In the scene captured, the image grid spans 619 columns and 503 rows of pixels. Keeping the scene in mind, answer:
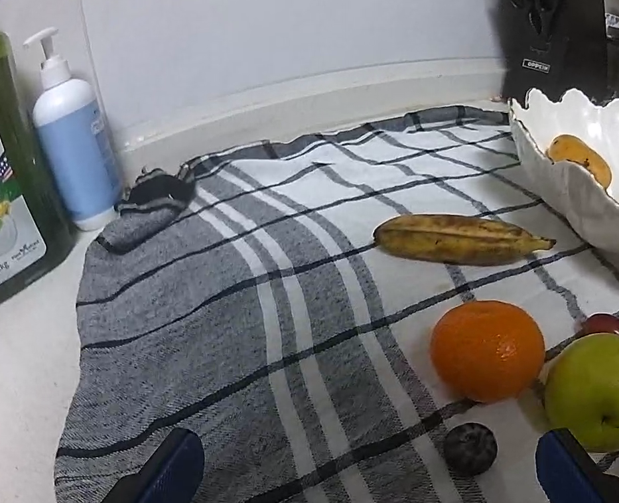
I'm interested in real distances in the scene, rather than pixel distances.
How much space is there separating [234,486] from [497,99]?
1.884 ft

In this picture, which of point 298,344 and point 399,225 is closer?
point 298,344

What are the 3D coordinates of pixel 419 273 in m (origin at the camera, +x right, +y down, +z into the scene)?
(0.063, 0.012, 0.228)

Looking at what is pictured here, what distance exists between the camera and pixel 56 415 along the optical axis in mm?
182

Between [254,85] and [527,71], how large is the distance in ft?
1.152

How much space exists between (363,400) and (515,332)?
2.77 inches

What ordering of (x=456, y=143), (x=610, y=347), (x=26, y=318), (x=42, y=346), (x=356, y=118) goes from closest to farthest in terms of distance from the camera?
1. (x=610, y=347)
2. (x=42, y=346)
3. (x=26, y=318)
4. (x=456, y=143)
5. (x=356, y=118)

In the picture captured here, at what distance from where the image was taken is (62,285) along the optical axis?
0.281 meters

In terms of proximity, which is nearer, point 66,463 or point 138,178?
point 66,463

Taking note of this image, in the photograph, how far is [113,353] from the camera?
199 mm

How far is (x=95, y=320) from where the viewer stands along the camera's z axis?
0.750ft

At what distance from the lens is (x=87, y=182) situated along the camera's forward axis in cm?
31.6

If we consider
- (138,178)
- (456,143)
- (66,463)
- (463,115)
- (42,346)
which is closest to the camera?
(66,463)

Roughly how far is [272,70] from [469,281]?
318 mm

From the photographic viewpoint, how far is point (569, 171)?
18.6 cm

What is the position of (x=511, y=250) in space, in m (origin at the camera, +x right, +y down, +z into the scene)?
(0.113, -0.003, 0.211)

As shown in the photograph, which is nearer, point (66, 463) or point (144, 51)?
point (66, 463)

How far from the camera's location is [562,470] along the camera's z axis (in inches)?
2.92

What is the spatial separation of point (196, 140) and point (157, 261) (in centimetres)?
17.6

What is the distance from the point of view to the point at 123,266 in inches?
10.65

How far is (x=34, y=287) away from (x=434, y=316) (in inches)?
12.27

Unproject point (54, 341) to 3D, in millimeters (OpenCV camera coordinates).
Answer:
(-173, 51, 231)

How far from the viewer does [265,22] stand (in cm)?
38.0
